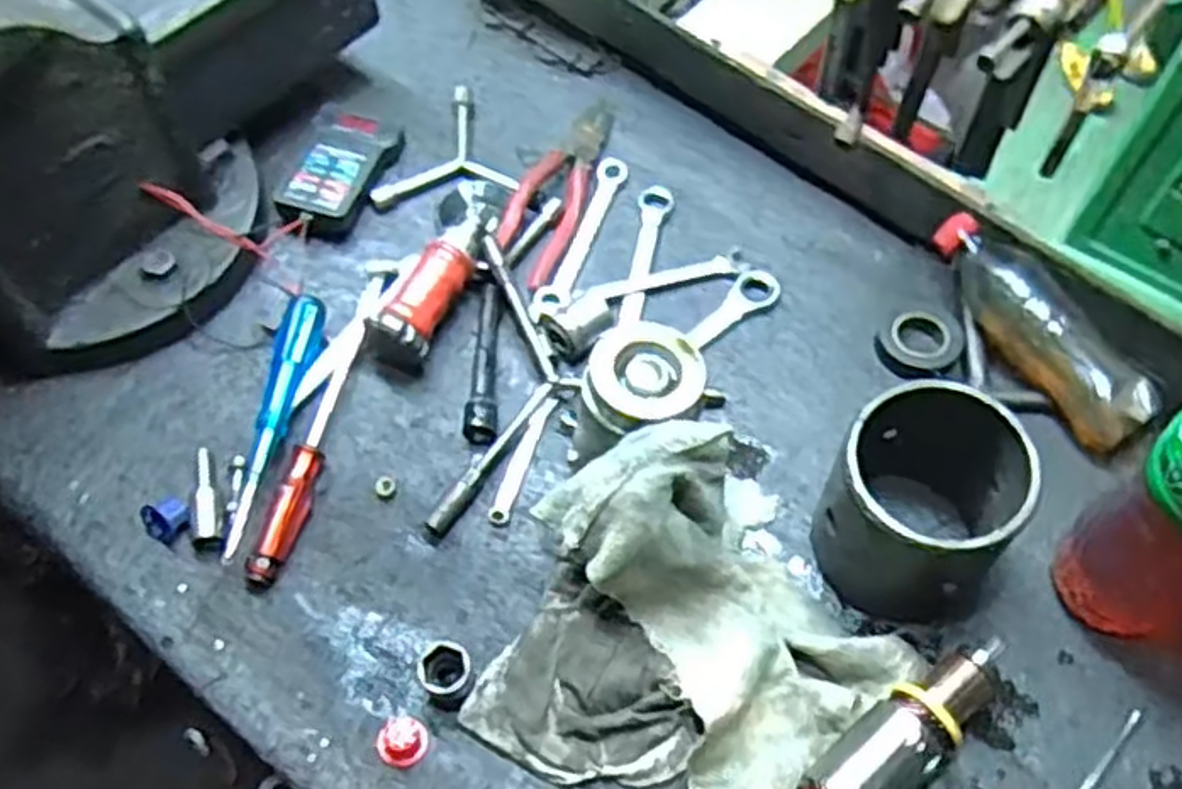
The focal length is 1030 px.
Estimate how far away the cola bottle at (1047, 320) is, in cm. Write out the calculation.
Opposite edges: (940, 227), (1136, 435)
Real size parallel to the image plane ≈ 20.0 cm
Apparent size = √((1136 - 940)² + (435 - 227)²) = 286 px
Distance from the camera = focal length × real size / apparent size = 1030 × 20.0 / 286 = 72.0 cm
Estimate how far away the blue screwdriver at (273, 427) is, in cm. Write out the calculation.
Opposite edges: (322, 302), (221, 554)
Real size parallel to the image plane ≈ 18.2 cm
Apparent size = √((322 - 221)² + (554 - 302)²) = 271 px
Distance from the camera = focal length × real size / apparent size = 1030 × 18.2 / 271 = 69.2 cm
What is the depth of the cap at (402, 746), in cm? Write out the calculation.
Opposite edges: (403, 714), (402, 770)
Real size parallel to the image plane ≈ 3.4 cm
Apparent size = √((403 - 402)² + (770 - 714)²) = 56 px
Distance from the camera = focal length × real size / apparent size = 1030 × 3.4 / 56 = 62.5 cm
